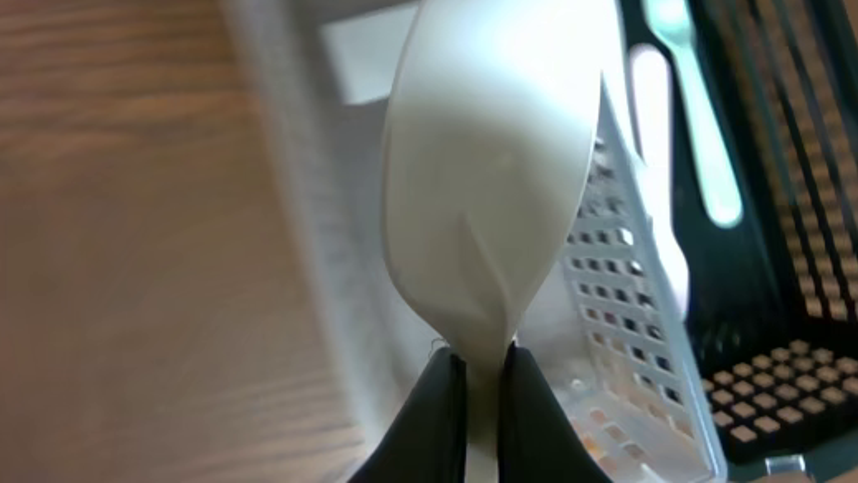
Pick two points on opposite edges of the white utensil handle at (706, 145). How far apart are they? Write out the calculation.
True span ≈ 10.4 cm
Opposite edges: (680, 49), (729, 227)
Apparent span = √((729 - 680)² + (227 - 49)²) = 185 px
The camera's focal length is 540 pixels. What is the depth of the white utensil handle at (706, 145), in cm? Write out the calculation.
Distance = focal length · true span / apparent span = 540 · 10.4 / 185 = 30.4 cm
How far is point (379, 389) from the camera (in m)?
0.275
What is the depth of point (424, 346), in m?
0.280
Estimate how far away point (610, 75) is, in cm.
29.6
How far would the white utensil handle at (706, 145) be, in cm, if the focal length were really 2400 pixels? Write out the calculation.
Distance = focal length · true span / apparent span = 2400 · 10.4 / 185 = 134.9 cm
